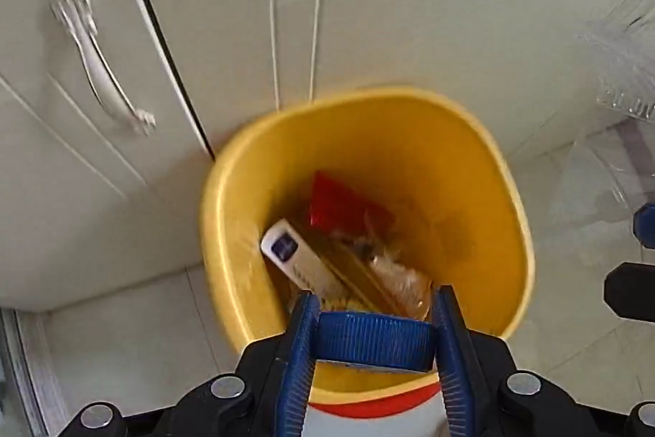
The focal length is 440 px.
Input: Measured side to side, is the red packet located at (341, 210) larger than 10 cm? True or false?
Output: False
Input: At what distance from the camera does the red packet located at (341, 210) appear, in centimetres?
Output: 44.1 cm
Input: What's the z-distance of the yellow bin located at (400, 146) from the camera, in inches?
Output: 15.6 in
